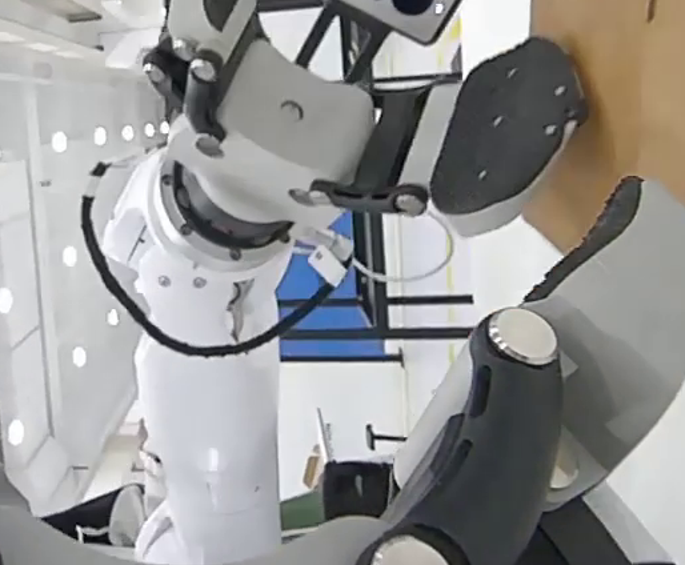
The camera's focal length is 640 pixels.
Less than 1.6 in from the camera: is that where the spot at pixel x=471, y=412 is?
No.
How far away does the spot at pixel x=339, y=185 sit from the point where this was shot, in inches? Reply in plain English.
The spot at pixel x=339, y=185 sits 8.7 in from the camera.
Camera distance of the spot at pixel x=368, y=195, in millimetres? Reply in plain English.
The camera is separated from the spot at pixel x=368, y=195 by 216 mm.
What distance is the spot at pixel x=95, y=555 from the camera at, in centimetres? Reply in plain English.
The camera sees the spot at pixel x=95, y=555 at a depth of 6.7 cm.
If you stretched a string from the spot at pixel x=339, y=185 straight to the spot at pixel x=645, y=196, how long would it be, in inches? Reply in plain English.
The segment joining the spot at pixel x=339, y=185 and the spot at pixel x=645, y=196 has a length of 5.1 in.
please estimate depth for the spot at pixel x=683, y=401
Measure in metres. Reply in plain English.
The spot at pixel x=683, y=401 is at a depth of 0.324 m.
